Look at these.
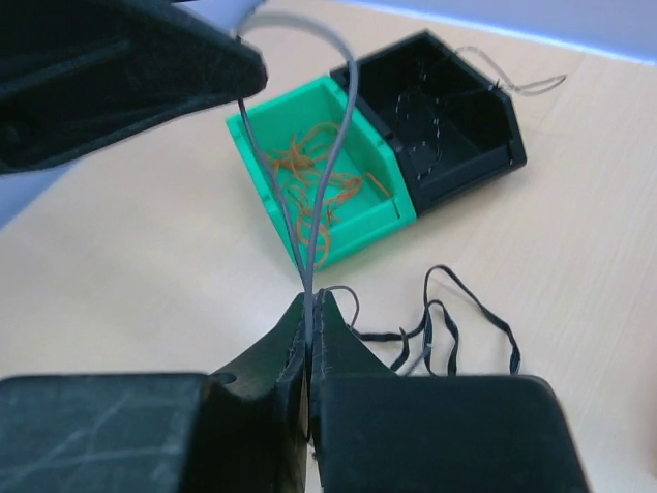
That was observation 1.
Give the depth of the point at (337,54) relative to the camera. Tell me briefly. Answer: Close to 57.7 cm.
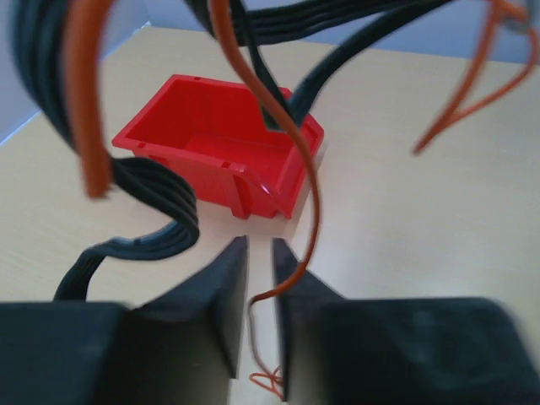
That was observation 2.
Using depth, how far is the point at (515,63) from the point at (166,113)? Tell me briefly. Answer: Best guess: 49.1 cm.
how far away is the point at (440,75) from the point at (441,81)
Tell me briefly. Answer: It comes to 1.5 cm.
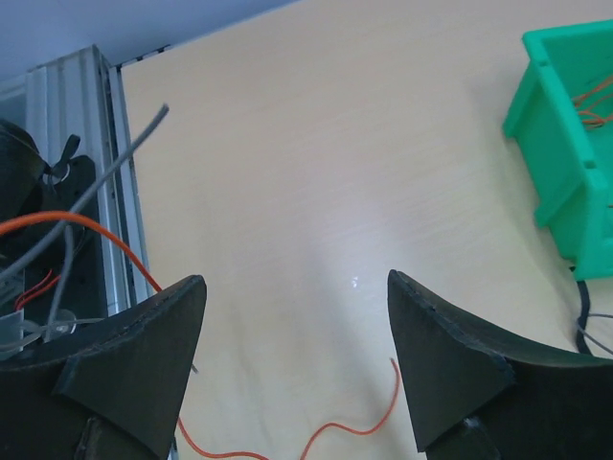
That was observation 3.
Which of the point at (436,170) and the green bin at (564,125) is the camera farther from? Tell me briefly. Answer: It's the point at (436,170).
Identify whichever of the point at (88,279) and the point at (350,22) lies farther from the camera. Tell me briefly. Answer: the point at (350,22)
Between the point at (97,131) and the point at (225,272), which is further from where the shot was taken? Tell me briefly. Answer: The point at (97,131), by depth.
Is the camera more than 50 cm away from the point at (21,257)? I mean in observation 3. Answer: No
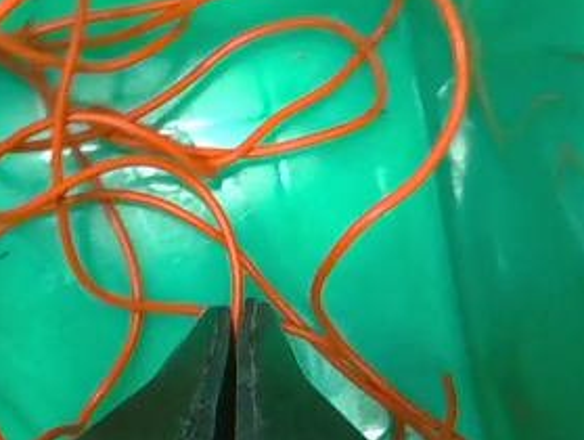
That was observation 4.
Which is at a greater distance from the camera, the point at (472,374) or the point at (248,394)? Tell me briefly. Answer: My answer is the point at (472,374).
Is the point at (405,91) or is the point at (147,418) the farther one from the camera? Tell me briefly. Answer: The point at (405,91), it's more distant.
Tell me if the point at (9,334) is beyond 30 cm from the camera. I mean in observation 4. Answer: No
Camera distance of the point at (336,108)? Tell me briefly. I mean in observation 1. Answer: Its depth is about 42.1 cm.
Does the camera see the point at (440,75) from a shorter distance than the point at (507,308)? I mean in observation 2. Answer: No
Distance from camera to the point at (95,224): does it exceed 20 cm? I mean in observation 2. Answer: Yes
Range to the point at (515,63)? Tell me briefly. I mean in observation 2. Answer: 47.2 cm from the camera.
